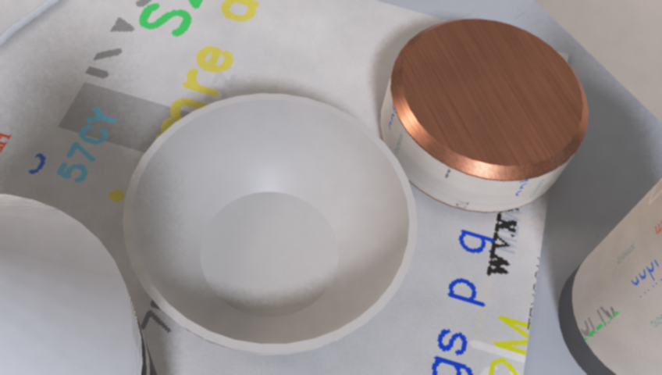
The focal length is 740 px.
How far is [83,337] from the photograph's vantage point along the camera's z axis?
0.442 feet

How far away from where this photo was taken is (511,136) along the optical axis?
0.970 ft

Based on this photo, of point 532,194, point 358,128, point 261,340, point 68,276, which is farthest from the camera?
point 532,194

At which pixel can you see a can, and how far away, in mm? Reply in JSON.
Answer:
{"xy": [482, 114], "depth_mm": 300}

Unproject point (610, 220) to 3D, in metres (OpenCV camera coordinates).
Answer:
(0.123, 0.015, 0.324)

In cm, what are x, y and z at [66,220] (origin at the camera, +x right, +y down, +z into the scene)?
(-5.5, 0.7, 15.4)

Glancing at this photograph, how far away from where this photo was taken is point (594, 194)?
1.083 ft

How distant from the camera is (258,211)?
0.990 ft

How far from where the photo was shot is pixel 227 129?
0.960 feet

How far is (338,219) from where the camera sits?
30.0 centimetres

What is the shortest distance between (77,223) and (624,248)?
0.581ft

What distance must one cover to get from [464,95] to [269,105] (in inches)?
3.17

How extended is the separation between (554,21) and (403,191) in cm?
16.6

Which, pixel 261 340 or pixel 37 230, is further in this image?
pixel 261 340

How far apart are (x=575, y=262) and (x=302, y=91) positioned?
5.60 inches

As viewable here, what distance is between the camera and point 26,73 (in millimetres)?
329

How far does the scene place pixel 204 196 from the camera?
296mm

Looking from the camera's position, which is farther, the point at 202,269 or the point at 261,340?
the point at 202,269
